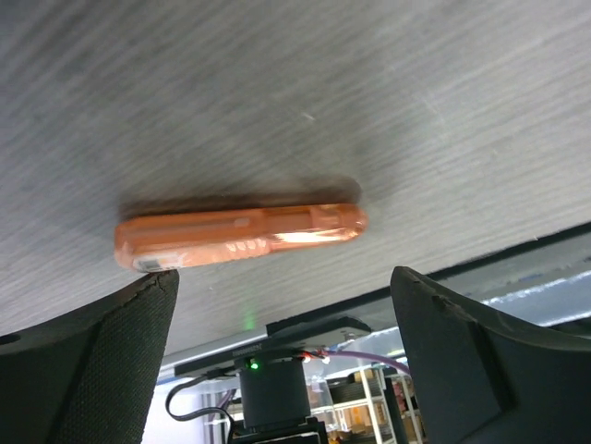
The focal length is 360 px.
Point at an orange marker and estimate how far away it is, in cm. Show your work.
Pixel: (177, 240)
Edge pixels: (115, 246), (364, 228)
Apparent size = √((364 - 115)² + (246 - 228)²) = 250 px
Physical size ≈ 8.3 cm
Distance = focal length × physical size / apparent size = 360 × 8.3 / 250 = 12.0 cm
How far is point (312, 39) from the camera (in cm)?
7.2
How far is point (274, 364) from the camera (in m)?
0.33
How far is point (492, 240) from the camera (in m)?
0.20
